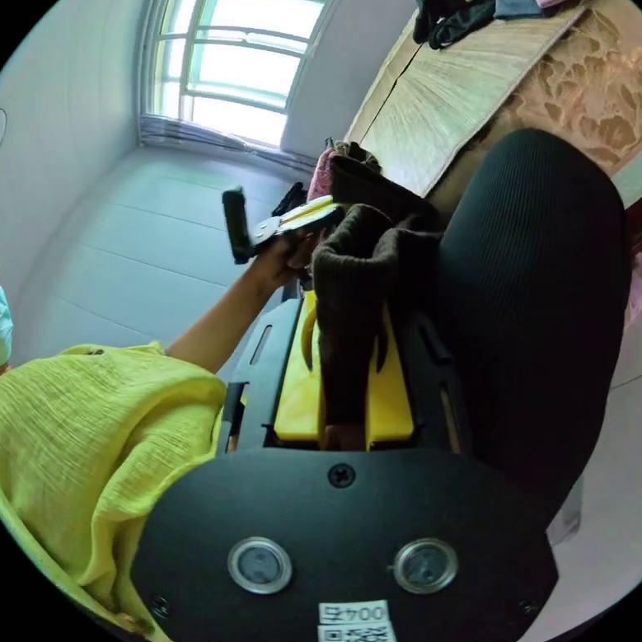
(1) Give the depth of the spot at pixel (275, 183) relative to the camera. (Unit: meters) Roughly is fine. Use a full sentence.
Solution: The z-distance from the camera to the spot at pixel (275, 183) is 3.0 meters.
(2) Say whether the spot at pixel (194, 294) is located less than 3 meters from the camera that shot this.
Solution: Yes
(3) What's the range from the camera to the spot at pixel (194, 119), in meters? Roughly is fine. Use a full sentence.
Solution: From the viewpoint of this photo, the spot at pixel (194, 119) is 2.5 meters away.
